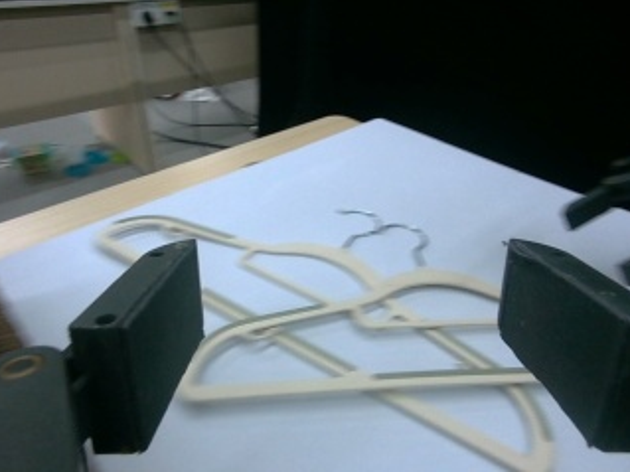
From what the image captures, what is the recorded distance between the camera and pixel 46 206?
152.9 centimetres

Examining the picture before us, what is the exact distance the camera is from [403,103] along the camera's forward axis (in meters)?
1.204

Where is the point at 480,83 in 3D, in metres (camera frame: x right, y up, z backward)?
(0.398, 0.364, -1.018)

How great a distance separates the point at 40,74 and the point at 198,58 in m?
0.556

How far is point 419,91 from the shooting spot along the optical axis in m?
1.153

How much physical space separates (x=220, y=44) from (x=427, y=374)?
167.7cm

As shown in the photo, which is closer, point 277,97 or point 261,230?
point 261,230

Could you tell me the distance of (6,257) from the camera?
0.396 m

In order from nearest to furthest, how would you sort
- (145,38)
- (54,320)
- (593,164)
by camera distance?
(54,320)
(593,164)
(145,38)

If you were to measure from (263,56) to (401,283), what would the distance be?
3.878 feet

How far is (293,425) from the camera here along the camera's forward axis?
28.3 cm

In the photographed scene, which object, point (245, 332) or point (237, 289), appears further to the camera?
point (237, 289)

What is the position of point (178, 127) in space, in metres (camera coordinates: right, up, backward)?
(-0.659, 0.526, -2.075)

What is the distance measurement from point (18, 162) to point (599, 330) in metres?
2.013

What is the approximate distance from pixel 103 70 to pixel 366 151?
1.213 meters

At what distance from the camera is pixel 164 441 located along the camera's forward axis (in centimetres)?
26.9

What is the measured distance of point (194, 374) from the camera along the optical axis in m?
0.309

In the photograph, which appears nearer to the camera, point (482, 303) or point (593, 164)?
point (482, 303)

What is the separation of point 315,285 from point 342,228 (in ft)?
0.315

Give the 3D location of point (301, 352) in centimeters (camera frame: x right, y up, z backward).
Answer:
(-1.0, -9.0, -33.0)

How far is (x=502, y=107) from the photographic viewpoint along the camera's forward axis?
999 millimetres

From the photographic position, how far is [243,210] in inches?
18.97

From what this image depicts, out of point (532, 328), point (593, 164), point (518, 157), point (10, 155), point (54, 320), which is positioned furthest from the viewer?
point (10, 155)
